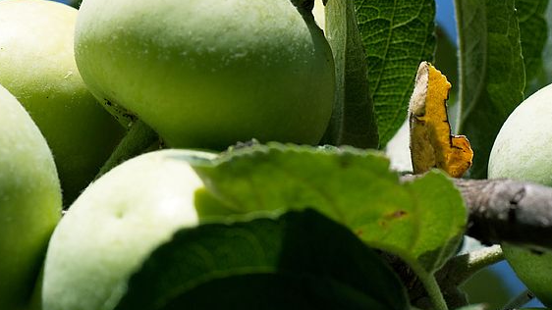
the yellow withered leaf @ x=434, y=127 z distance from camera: 335 millimeters
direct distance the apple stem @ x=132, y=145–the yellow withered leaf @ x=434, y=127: 63 millimeters
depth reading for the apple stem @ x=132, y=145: 338 millimeters
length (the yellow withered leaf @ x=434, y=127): 24 millimeters
